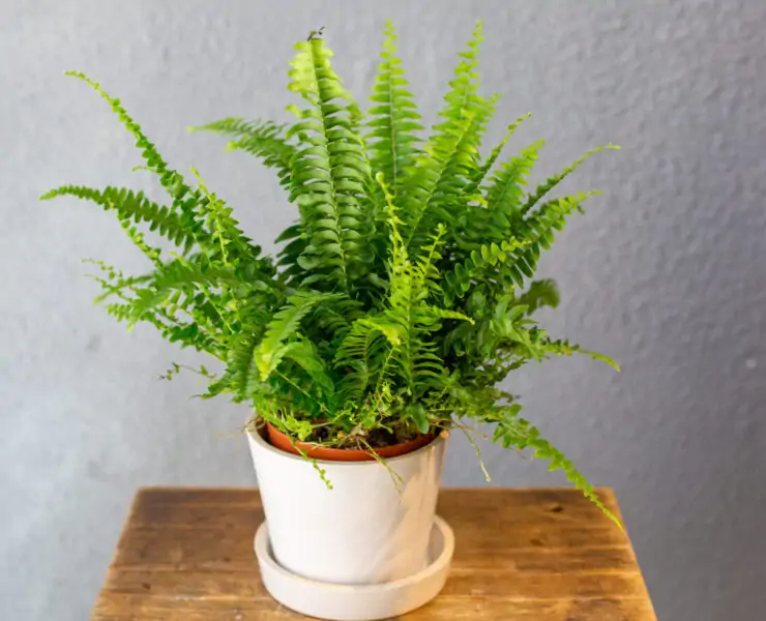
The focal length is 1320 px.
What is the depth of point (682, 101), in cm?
126.2
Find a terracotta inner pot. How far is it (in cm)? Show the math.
Position in the image: (341, 453)
Opposite edges: (266, 439), (430, 441)
Size in the image = √((430 - 266)² + (441 - 439)²) = 164 px
True size ≈ 11.8 cm
Depth = focal length × true size / size in the image = 1320 × 11.8 / 164 = 95.0 cm
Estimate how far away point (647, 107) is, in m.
1.264
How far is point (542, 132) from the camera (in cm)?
127.5
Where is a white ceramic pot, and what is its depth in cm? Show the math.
Position in the image: (349, 512)
Opposite edges: (264, 506), (432, 519)
Size in the image = √((432 - 264)² + (519 - 506)²) = 169 px
True size ≈ 12.2 cm
Depth = focal length × true size / size in the image = 1320 × 12.2 / 169 = 95.3 cm
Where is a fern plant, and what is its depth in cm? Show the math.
Position in the image: (357, 263)
Opposite edges: (42, 197), (610, 362)
Size in the image = √((610 - 42)² + (362 - 197)²) = 591 px
True size ≈ 41.5 cm
Depth = focal length × true size / size in the image = 1320 × 41.5 / 591 = 92.7 cm
